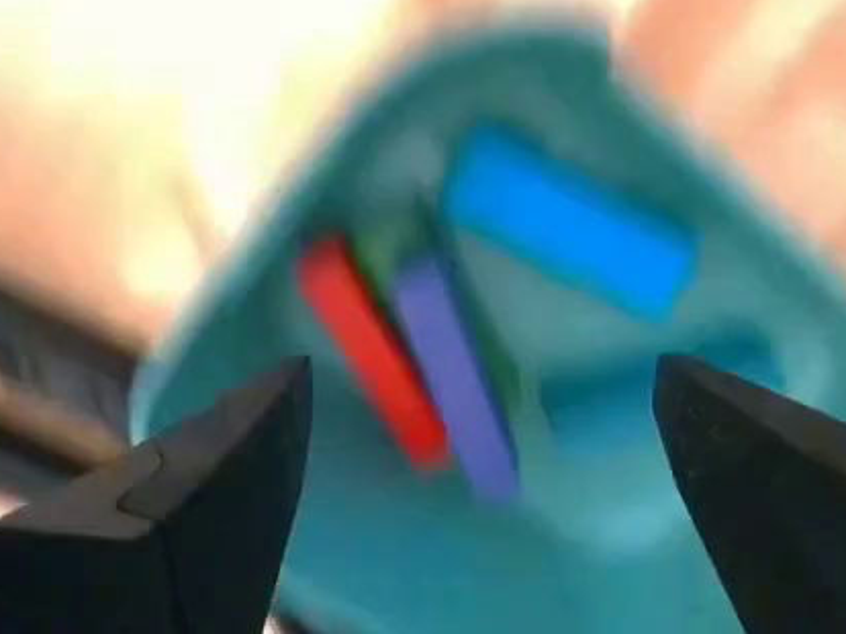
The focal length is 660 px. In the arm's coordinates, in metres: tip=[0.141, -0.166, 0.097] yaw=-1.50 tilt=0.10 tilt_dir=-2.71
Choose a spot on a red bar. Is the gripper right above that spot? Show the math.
Red bar: at (344, 307)
Spot straight below the gripper: (441, 202)
Error right in the picture ≈ -0.028 m
Error up in the picture ≈ -0.029 m
Picture right, in the arm's axes = (cos(yaw), sin(yaw)) = (cos(-1.50), sin(-1.50)) = (0.071, -0.997)
Picture up, in the arm's axes = (-sin(yaw), cos(yaw)) = (0.997, 0.071)
Move = error right * picture right + error up * picture up = -0.028 * (0.071, -0.997) + (-0.029) * (0.997, 0.071) = (-0.031, 0.026) m
Goal = tip + move = (0.141, -0.166) + (-0.031, 0.026) = (0.110, -0.140) m
Length of the move = sqrt((-0.031)^2 + 0.026^2) = 0.040 m
Lined up (within 0.02 m)? 0.040 >= 0.02, so no
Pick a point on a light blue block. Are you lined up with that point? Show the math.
Light blue block: at (599, 244)
Spot straight below the gripper: (441, 202)
Error right in the picture ≈ 0.045 m
Error up in the picture ≈ -0.010 m
Picture right, in the arm's axes = (cos(yaw), sin(yaw)) = (cos(-1.50), sin(-1.50)) = (0.071, -0.997)
Picture up, in the arm's axes = (-sin(yaw), cos(yaw)) = (0.997, 0.071)
Move = error right * picture right + error up * picture up = 0.045 * (0.071, -0.997) + (-0.010) * (0.997, 0.071) = (-0.007, -0.046) m
Goal = tip + move = (0.141, -0.166) + (-0.007, -0.046) = (0.134, -0.212) m
Length of the move = sqrt((-0.007)^2 + (-0.046)^2) = 0.047 m
Lined up (within 0.02 m)? 0.047 >= 0.02, so no
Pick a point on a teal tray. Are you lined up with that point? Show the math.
Teal tray: at (413, 561)
Spot straight below the gripper: (441, 202)
Error right in the picture ≈ -0.010 m
Error up in the picture ≈ -0.108 m
Picture right, in the arm's axes = (cos(yaw), sin(yaw)) = (cos(-1.50), sin(-1.50)) = (0.071, -0.997)
Picture up, in the arm's axes = (-sin(yaw), cos(yaw)) = (0.997, 0.071)
Move = error right * picture right + error up * picture up = -0.010 * (0.071, -0.997) + (-0.108) * (0.997, 0.071) = (-0.108, 0.002) m
Goal = tip + move = (0.141, -0.166) + (-0.108, 0.002) = (0.033, -0.164) m
Length of the move = sqrt((-0.108)^2 + 0.002^2) = 0.108 m
Lined up (within 0.02 m)? 0.108 >= 0.02, so no
